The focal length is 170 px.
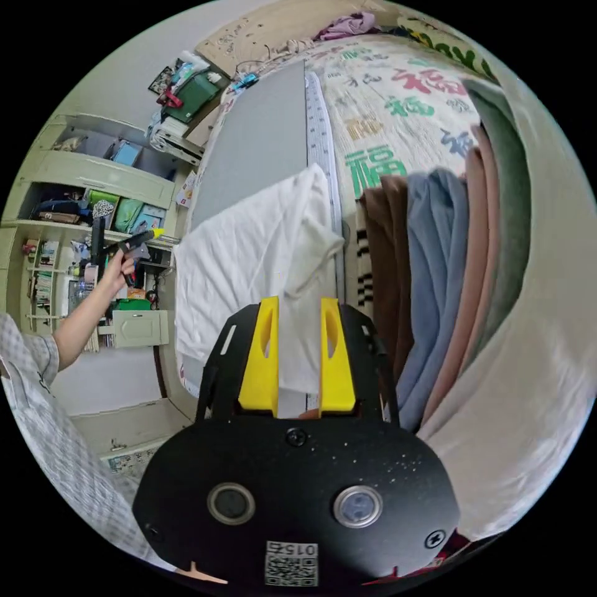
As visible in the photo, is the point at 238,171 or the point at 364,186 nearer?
the point at 364,186

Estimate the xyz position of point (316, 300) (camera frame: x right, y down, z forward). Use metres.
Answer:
(0.024, -0.006, 0.260)

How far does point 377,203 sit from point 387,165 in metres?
0.124

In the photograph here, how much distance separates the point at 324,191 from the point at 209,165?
573mm

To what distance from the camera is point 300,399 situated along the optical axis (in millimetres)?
264

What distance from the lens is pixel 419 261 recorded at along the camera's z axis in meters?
0.144

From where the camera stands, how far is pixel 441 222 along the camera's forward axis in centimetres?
10.4

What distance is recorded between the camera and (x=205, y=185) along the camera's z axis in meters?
0.478

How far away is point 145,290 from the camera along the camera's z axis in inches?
73.57

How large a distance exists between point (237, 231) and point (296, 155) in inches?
8.09

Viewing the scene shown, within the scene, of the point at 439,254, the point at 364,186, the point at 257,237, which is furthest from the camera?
the point at 257,237

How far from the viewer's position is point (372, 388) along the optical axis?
0.207 ft

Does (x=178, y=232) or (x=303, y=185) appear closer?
(x=303, y=185)

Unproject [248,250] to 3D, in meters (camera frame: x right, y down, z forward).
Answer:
(-0.099, -0.104, 0.321)

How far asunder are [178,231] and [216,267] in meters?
1.966

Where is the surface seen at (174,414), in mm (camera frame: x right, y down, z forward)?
(-1648, 1447, 1680)

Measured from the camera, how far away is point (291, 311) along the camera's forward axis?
27.8 centimetres

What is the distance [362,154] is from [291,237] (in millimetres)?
198

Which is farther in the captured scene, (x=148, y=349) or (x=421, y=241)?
(x=148, y=349)

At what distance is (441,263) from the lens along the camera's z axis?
11.9 centimetres

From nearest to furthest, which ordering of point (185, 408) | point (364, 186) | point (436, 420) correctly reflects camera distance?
1. point (436, 420)
2. point (364, 186)
3. point (185, 408)

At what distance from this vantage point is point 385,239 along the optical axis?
18.1 centimetres

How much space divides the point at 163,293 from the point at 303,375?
7.746 feet
